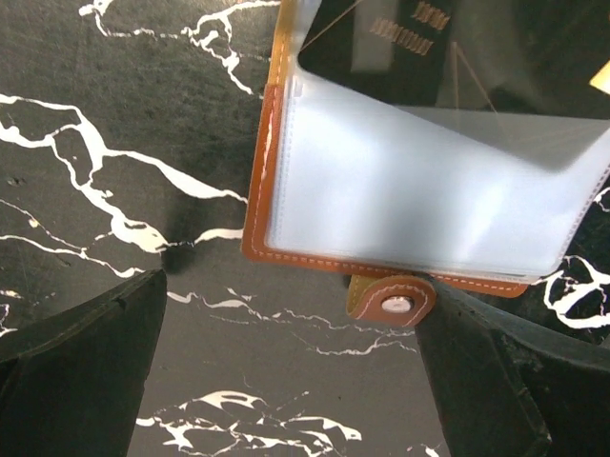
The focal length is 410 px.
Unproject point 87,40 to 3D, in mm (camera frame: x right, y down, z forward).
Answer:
(-63, -54, 116)

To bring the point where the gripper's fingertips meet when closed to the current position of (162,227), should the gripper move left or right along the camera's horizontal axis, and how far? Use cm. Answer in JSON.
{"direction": "left", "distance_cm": 4.3}

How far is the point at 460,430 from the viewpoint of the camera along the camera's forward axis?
0.108 m

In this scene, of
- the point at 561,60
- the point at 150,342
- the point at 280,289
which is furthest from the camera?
the point at 280,289

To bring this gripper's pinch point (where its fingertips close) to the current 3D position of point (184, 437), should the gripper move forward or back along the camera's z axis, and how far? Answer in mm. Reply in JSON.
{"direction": "forward", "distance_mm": 49}

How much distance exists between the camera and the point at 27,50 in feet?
0.385

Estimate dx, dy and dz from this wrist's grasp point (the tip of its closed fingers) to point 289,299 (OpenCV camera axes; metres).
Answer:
(0.001, 0.008, 0.009)

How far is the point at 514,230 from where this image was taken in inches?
5.26

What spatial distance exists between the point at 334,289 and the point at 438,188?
5.5 centimetres

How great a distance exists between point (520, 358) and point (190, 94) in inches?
4.31

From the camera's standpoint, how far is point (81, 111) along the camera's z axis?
0.412 ft

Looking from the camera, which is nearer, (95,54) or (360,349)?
(95,54)

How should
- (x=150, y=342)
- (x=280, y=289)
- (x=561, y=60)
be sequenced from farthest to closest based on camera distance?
(x=280, y=289) > (x=150, y=342) > (x=561, y=60)

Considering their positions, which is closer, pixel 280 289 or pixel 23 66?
pixel 23 66

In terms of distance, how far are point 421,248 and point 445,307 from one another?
0.080 ft

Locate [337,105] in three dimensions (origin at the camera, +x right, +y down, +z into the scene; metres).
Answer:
(0.009, -0.034, 0.115)

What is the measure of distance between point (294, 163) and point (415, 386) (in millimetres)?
116

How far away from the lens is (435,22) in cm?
10.2

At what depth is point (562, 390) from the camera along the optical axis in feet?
0.222

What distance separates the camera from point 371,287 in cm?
13.6

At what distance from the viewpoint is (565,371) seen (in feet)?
0.220

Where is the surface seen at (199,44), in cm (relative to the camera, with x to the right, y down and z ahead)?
(-3.0, -5.3, 11.7)

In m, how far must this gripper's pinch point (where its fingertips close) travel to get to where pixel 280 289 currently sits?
0.008

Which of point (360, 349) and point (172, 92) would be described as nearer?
point (172, 92)

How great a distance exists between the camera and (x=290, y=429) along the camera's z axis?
0.194 m

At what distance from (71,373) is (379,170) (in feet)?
0.312
